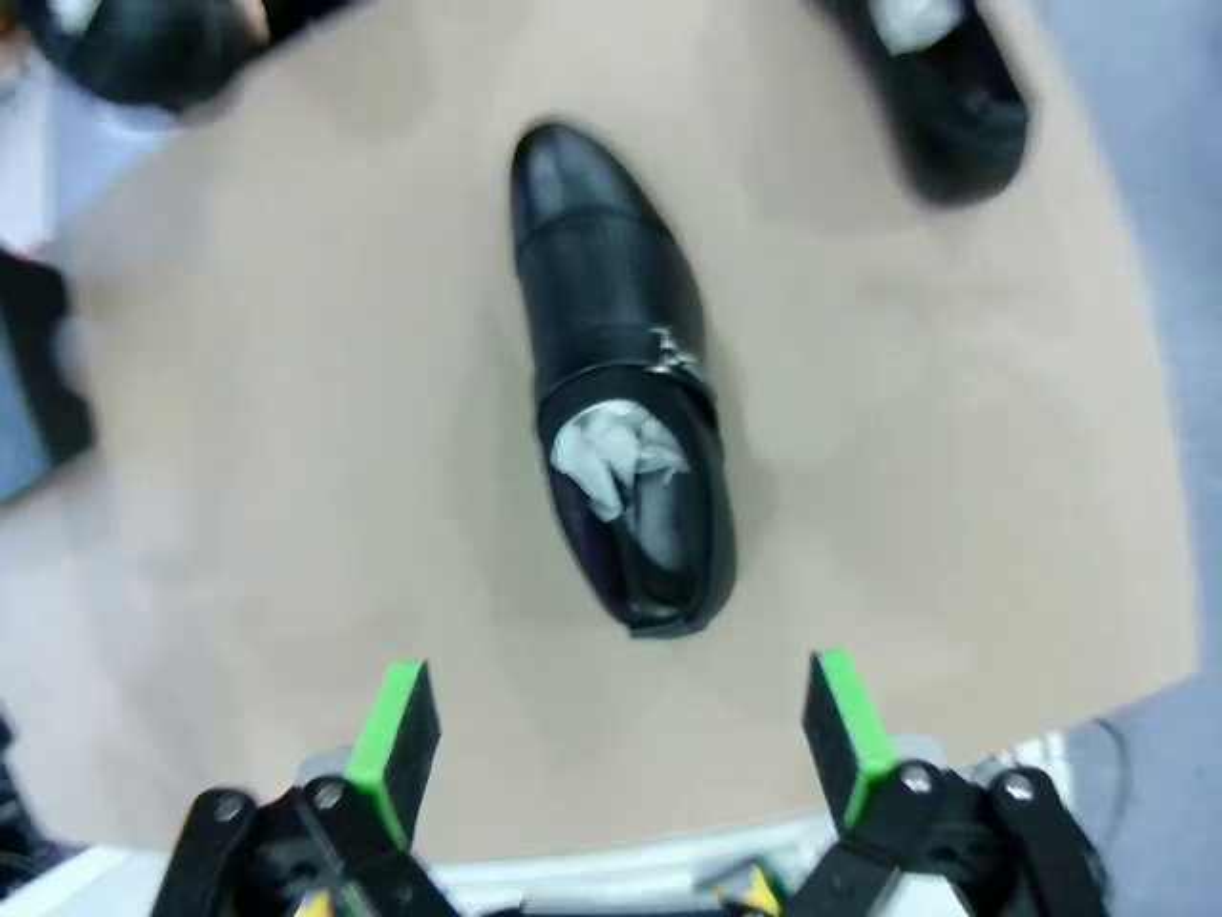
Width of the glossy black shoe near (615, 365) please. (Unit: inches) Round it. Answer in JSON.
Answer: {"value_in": 3}
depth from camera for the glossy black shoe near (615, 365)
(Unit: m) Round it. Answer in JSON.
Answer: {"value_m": 0.29}
